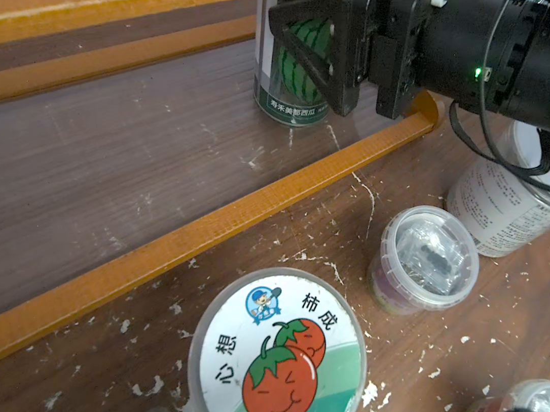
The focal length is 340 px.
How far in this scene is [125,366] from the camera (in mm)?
227

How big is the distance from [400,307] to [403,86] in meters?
0.142

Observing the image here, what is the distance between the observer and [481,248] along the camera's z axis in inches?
11.09

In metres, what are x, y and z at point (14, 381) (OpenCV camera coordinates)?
(-0.147, 0.097, 0.219)

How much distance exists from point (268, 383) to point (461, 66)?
0.177m

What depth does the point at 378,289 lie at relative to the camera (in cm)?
24.4

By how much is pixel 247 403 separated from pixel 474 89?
185 mm

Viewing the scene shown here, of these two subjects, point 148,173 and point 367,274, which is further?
point 148,173

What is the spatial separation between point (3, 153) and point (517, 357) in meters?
0.424

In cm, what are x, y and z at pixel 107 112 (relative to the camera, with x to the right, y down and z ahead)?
(-13.2, -7.0, 31.4)

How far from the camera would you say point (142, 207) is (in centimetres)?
27.7

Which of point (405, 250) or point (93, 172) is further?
point (93, 172)

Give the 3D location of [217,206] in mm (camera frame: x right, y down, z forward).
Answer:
(-42, 2, 283)

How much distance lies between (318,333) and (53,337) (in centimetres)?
17.1

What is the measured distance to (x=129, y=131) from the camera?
30.7 cm

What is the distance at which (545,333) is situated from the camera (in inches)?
10.27

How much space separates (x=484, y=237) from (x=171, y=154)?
0.899 feet

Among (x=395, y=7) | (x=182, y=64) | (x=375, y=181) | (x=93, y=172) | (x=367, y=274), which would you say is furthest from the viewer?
(x=182, y=64)

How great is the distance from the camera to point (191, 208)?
0.280 meters

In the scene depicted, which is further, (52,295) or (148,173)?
(148,173)

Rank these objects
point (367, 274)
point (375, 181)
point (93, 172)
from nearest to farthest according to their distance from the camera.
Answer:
1. point (367, 274)
2. point (93, 172)
3. point (375, 181)

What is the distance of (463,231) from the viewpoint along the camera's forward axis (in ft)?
0.735

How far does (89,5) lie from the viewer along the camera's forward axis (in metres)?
0.139
